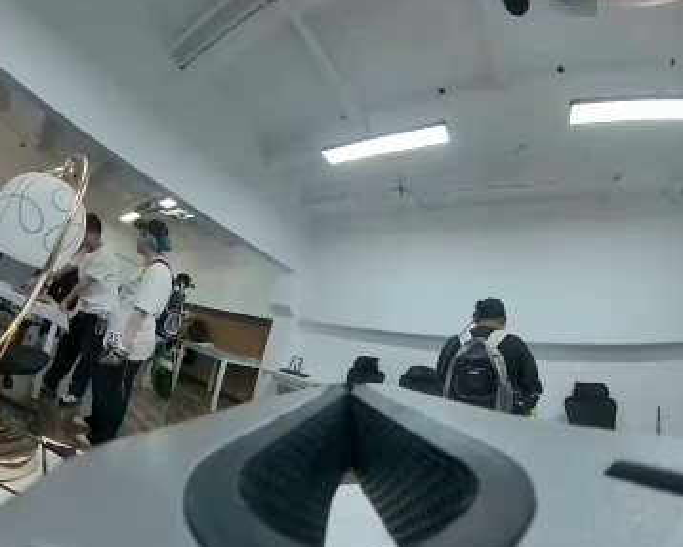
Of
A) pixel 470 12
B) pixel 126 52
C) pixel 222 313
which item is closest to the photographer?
pixel 470 12

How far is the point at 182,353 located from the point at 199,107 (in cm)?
360.1

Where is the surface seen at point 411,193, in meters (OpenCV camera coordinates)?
(0.796, -0.914, 3.148)

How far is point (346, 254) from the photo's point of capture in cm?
394.8

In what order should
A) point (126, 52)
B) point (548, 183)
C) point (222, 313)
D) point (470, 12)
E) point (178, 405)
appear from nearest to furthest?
point (470, 12), point (126, 52), point (548, 183), point (178, 405), point (222, 313)

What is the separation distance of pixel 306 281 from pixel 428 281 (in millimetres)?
1746

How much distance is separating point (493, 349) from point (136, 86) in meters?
3.49

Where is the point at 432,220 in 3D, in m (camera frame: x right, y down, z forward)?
(1.144, -0.669, 3.486)

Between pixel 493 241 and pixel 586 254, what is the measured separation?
1.03m

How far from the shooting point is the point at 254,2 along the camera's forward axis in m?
1.74

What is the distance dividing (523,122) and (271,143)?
2931 millimetres

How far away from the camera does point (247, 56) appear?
7.645ft

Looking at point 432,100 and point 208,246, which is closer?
point 432,100

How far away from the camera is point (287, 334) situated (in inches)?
156.55

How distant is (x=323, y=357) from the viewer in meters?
3.71

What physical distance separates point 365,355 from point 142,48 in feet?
13.53

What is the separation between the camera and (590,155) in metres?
2.25

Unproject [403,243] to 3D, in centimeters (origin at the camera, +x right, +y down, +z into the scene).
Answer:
(78.8, -38.5, 358.6)

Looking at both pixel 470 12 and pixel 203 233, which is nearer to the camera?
pixel 470 12

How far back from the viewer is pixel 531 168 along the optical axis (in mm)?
2705

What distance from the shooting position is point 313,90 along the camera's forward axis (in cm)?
259.2

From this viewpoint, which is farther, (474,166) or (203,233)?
(203,233)

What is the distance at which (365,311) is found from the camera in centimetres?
352.4
